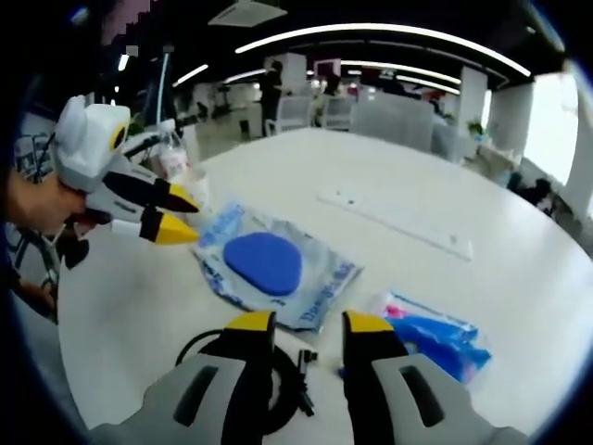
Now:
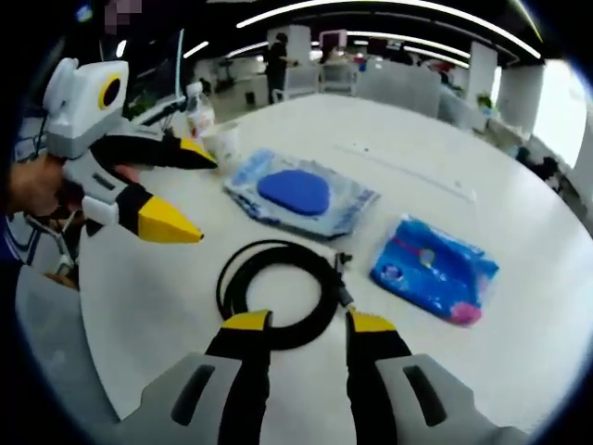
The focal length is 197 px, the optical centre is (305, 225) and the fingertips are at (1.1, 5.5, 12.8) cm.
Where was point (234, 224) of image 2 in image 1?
[197, 297]
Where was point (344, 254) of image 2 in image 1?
[309, 352]
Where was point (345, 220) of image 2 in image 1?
[314, 308]
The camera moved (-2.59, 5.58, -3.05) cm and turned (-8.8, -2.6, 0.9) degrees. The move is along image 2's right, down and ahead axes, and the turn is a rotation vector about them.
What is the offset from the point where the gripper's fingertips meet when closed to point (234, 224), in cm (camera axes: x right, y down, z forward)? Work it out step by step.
In image 1: (197, 297)
Lens distortion: too large to triangulate
Estimated depth ≈ 24.1 cm
Right of the camera ≈ -9.0 cm
Down from the camera ≈ -0.1 cm
Offset = (right, down, depth) - fingertips = (-9.0, -0.1, 24.1) - (1.1, 5.5, 12.8) = (-10.1, -5.6, 11.3) cm
Between the fingers? no
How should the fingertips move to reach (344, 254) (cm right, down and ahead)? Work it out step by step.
In image 1: (309, 352)
Lens distortion: too large to triangulate
Estimated depth ≈ 18.5 cm
Right of the camera = (x - centre x) · depth / focal length = (344 - 305) · 18.5 / 197 = 3.7 cm
Down from the camera = (y - centre y) · depth / focal length = (254 - 225) · 18.5 / 197 = 2.7 cm
Offset = (right, down, depth) - fingertips = (3.7, 2.7, 18.5) - (1.1, 5.5, 12.8) = (2.6, -2.8, 5.7) cm
Between the fingers? no
